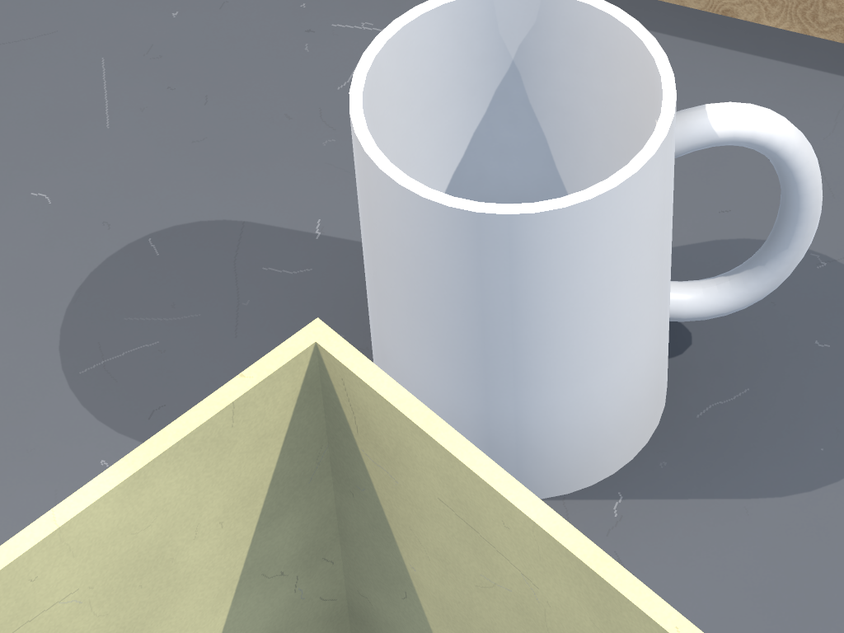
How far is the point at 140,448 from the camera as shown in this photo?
53.3 centimetres

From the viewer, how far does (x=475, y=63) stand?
653 millimetres

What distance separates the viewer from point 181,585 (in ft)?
1.852

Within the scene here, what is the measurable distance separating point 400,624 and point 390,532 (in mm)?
34

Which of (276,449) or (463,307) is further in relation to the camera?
(463,307)

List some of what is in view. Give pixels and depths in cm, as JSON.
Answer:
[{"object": "mug", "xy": [550, 278], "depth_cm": 60.8}]

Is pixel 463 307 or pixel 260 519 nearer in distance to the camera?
pixel 260 519

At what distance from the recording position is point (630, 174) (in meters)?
0.597

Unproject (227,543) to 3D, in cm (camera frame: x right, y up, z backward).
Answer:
(-4.0, -4.7, -56.8)

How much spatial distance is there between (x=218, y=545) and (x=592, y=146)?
0.159 metres

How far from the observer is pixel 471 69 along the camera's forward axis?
654mm

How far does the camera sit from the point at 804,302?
706 millimetres

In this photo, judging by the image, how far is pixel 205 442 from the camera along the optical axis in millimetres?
541

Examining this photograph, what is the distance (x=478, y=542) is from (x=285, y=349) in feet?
0.178

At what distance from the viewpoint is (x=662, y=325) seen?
0.655 meters

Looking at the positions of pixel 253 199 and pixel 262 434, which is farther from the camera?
pixel 253 199

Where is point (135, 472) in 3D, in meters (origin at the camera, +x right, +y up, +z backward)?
(-0.055, -0.030, -0.529)

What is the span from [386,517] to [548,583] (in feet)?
0.179
